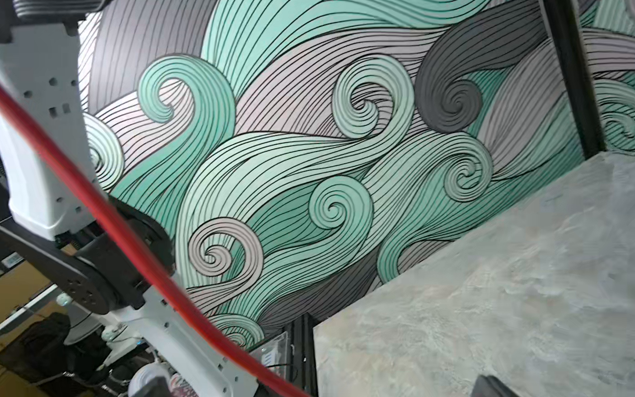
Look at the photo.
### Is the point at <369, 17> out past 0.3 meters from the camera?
yes

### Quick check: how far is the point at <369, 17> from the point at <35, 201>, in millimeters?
Estimated: 568 millimeters.

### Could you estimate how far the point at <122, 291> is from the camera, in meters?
0.29 meters.

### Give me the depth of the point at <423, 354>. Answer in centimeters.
The camera is 48 centimeters from the point at <423, 354>.

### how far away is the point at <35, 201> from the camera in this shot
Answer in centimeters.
27 centimeters, roughly.

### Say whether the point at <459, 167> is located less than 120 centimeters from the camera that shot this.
yes

